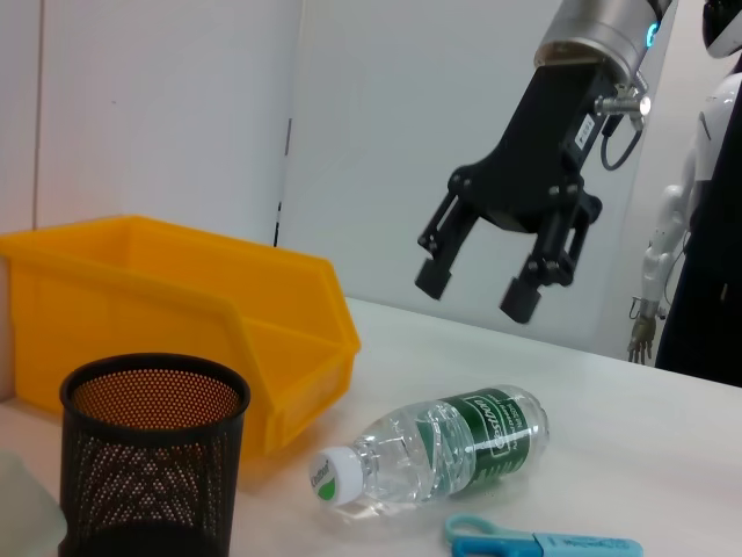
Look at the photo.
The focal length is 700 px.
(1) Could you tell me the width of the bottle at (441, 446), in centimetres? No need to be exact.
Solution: About 6 centimetres, judging by the image.
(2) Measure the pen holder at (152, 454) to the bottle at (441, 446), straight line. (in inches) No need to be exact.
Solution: The distance is about 8 inches.
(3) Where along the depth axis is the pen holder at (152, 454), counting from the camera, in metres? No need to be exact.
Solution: It's 0.29 metres away.
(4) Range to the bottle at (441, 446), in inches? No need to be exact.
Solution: About 17 inches.
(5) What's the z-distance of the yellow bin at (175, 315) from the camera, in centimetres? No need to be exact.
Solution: 43 centimetres, roughly.
